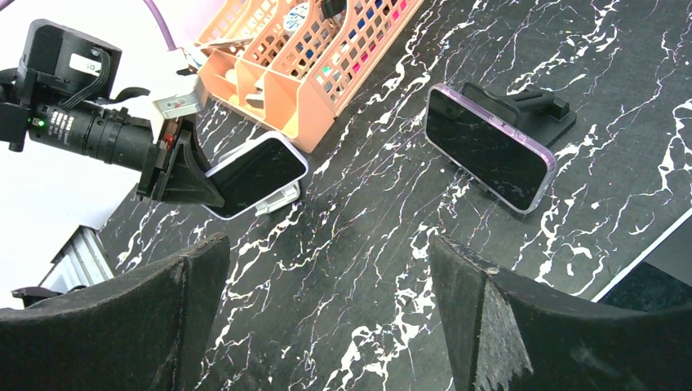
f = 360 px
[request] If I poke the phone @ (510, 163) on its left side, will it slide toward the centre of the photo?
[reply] no
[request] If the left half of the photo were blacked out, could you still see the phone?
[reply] yes
